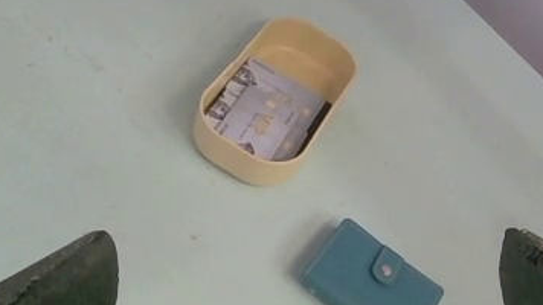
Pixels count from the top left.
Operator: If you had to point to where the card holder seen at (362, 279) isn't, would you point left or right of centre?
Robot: Left.
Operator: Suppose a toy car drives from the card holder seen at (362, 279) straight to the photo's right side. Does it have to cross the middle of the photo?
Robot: No.
